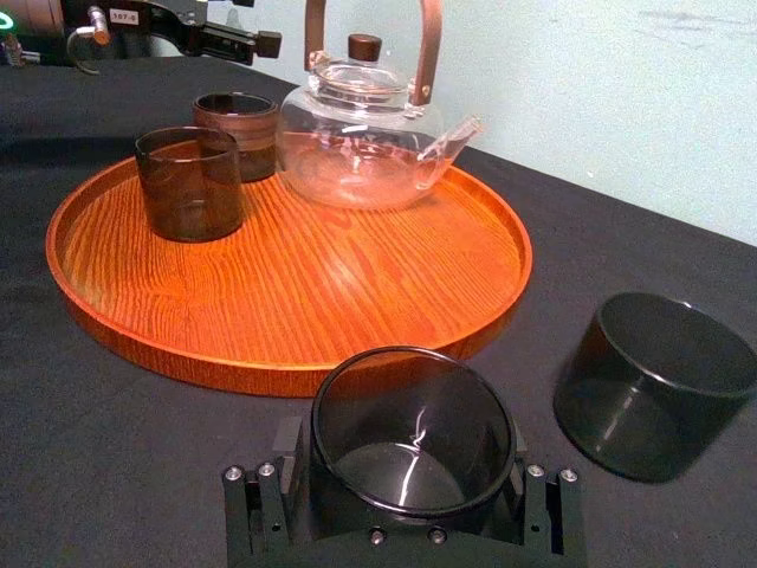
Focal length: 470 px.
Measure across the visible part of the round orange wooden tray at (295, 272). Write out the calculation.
Real span ≈ 27.4 cm
Edge pixels: (51, 272), (525, 286)
Apparent span = √((525 - 51)² + (286 - 272)²) = 474 px
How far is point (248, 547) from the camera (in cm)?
13.3
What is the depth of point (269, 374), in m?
0.213
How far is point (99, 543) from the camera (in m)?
0.162
